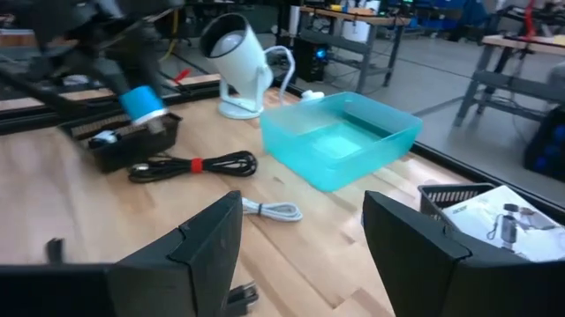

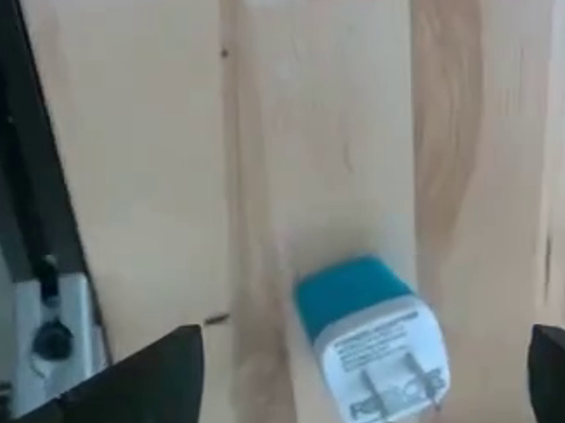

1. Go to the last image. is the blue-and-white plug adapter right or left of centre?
Right
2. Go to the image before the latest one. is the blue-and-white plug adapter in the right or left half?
Left
